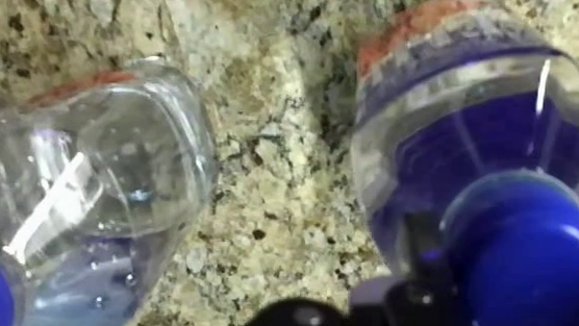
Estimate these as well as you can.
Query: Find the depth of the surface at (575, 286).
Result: about 136 millimetres
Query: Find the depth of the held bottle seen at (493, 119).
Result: about 175 millimetres
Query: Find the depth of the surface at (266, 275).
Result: about 347 millimetres
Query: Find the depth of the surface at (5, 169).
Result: about 199 millimetres
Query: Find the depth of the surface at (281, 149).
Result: about 331 millimetres
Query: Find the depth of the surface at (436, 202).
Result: about 175 millimetres
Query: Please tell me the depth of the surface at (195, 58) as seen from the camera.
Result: about 325 millimetres
